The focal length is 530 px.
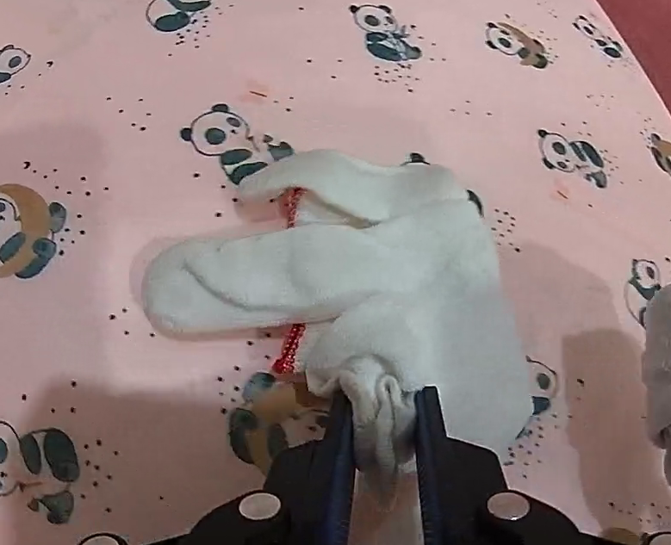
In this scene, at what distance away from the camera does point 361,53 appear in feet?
0.644

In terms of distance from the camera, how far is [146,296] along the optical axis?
136 millimetres

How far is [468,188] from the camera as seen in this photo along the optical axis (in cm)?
18.3

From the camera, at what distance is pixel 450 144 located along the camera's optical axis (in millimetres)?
189

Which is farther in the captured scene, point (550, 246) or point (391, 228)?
point (550, 246)

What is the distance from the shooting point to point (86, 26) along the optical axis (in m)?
0.170

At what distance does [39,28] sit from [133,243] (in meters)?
0.104

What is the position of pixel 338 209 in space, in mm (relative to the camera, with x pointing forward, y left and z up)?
(143, -1, 17)

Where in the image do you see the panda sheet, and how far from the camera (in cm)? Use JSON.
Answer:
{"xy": [33, 189], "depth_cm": 14.1}

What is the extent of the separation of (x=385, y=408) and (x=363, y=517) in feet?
0.113

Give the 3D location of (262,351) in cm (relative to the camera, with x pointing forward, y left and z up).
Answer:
(14.2, 2.0, -2.1)

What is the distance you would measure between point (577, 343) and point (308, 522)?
0.422 ft

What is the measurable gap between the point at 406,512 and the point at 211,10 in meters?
0.186

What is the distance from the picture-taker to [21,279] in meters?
0.131

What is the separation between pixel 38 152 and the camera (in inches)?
5.76

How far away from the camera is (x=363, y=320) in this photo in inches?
4.88

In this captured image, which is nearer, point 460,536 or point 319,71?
point 460,536

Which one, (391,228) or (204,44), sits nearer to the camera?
(391,228)

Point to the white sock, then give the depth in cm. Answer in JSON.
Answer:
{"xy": [377, 275], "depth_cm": 12.9}
